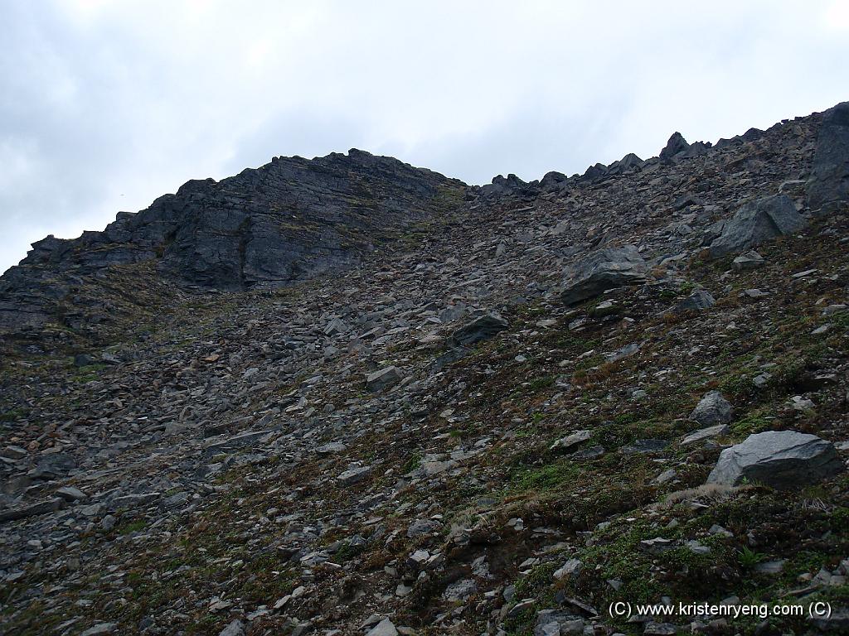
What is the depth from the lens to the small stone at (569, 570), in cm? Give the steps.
Edge pixels: (553, 577), (581, 562)
Physical size parallel to the image plane: about 33.6 cm
Apparent size = sqrt((581 - 553)^2 + (577 - 562)^2) = 32 px
Focal length: about 520 px
Distance = focal length * physical size / apparent size = 520 * 33.6 / 32 = 546.0 cm
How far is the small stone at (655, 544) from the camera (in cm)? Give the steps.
Edge pixels: (641, 548), (674, 542)
Physical size parallel to the image plane: about 33.5 cm
Apparent size = sqrt((674 - 641)^2 + (548 - 542)^2) = 34 px
Distance = focal length * physical size / apparent size = 520 * 33.5 / 34 = 512.4 cm
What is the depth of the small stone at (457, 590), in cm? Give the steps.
Edge pixels: (442, 594), (476, 586)
Physical size parallel to the image plane: about 41.0 cm
Apparent size = sqrt((476 - 442)^2 + (594 - 586)^2) = 35 px
Distance = focal length * physical size / apparent size = 520 * 41.0 / 35 = 609.1 cm
